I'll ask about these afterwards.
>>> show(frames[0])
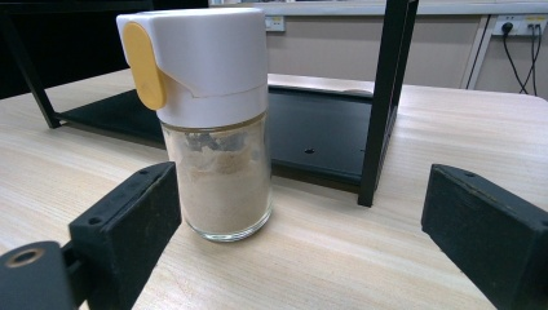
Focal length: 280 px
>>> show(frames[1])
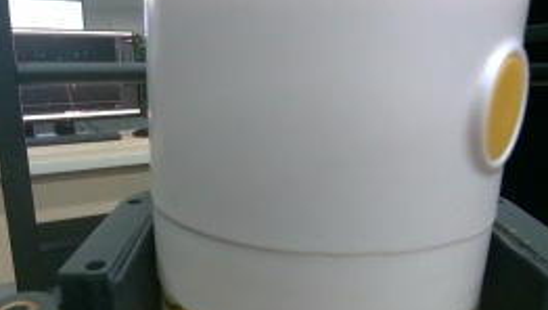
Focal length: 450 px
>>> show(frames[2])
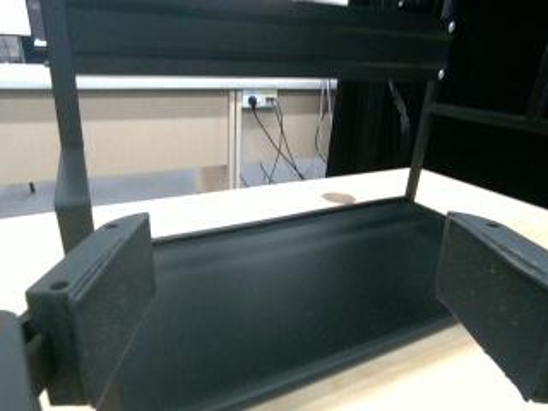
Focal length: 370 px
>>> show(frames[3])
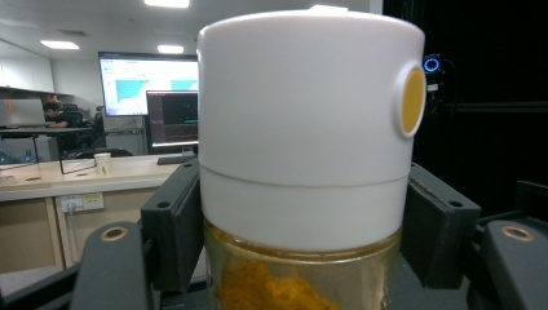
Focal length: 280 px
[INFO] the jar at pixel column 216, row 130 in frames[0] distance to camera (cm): 13.3
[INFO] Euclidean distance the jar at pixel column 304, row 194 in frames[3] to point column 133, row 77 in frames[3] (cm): 396.6
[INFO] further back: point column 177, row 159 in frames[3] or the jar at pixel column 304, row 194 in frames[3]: point column 177, row 159 in frames[3]
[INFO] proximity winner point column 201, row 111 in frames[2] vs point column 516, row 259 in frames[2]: point column 516, row 259 in frames[2]
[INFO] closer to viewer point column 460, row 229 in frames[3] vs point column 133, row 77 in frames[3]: point column 460, row 229 in frames[3]
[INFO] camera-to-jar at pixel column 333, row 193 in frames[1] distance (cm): 5.7
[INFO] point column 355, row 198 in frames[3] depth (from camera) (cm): 6.1
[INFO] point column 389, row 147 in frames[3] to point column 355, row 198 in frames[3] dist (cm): 1.3
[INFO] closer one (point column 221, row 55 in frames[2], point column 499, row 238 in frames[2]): point column 499, row 238 in frames[2]
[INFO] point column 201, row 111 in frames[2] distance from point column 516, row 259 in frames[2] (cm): 157.7
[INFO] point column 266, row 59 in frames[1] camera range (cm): 5.5
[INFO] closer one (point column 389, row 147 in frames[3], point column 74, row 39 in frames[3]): point column 389, row 147 in frames[3]
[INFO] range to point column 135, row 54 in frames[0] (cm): 10.8
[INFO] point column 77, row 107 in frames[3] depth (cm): 430.2
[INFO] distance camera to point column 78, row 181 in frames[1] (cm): 143.1
